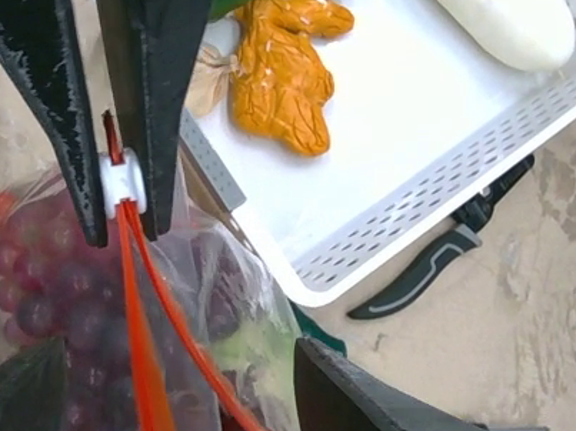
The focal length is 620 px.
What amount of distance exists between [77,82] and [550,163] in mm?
426

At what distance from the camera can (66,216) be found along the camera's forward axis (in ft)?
0.849

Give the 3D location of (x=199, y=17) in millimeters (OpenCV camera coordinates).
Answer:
(-17, -38, 117)

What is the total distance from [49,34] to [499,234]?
399mm

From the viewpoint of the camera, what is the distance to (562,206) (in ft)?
1.560

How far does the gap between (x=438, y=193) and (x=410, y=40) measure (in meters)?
0.126

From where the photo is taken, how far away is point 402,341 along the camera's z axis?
422mm

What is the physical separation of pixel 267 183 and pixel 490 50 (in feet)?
0.589

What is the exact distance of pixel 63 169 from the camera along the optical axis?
0.129 metres

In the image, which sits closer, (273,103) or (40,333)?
(40,333)

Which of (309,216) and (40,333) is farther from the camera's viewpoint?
(309,216)

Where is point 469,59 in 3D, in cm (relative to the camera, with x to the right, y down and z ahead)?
(12.4, -10.9, 45.3)

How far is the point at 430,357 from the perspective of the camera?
42.8 centimetres

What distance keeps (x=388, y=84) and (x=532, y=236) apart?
0.487 feet

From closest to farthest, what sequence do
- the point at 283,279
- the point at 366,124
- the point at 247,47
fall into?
the point at 283,279, the point at 247,47, the point at 366,124

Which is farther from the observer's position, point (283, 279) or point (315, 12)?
point (315, 12)

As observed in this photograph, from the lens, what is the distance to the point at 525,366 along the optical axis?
17.81 inches

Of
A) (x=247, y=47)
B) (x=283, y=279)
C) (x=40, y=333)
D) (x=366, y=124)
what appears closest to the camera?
(x=40, y=333)

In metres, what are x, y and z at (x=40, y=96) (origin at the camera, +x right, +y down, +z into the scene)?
(-0.047, -0.023, 0.112)

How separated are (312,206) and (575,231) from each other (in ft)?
0.662

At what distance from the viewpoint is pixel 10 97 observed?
348 millimetres

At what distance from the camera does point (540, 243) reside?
0.466 meters

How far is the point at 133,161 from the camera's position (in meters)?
0.135
